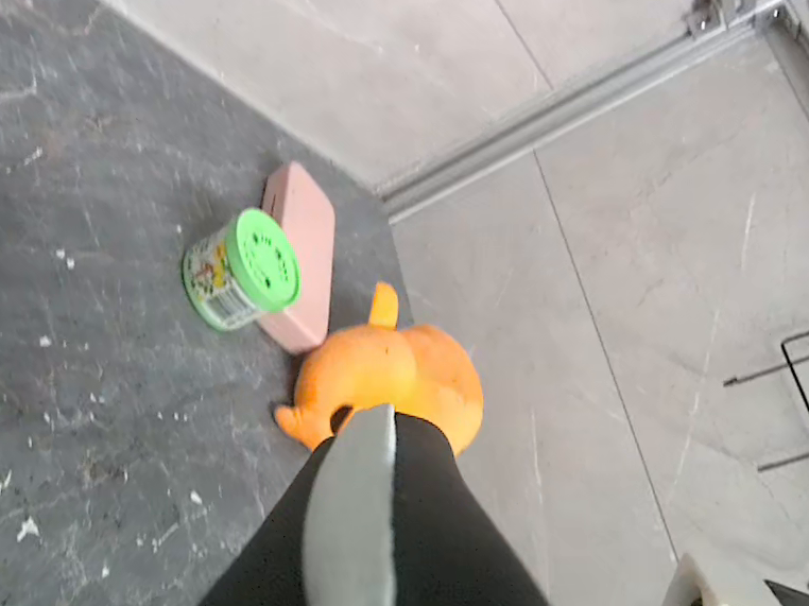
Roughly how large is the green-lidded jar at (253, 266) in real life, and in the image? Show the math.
Physical span ≈ 8.1 cm
Opposite edges: (194, 306), (290, 242)
Span in pixels = √((290 - 194)² + (306 - 242)²) = 115 px
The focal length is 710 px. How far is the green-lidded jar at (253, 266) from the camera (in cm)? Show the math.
Distance from the camera = focal length × physical span / span in pixels = 710 × 8.1 / 115 = 50.0 cm
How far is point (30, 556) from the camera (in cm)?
32.3
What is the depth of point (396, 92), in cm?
73.9
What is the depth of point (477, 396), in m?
0.631
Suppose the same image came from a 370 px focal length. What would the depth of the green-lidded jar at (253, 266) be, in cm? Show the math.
Distance from the camera = focal length × physical span / span in pixels = 370 × 8.1 / 115 = 26.1 cm
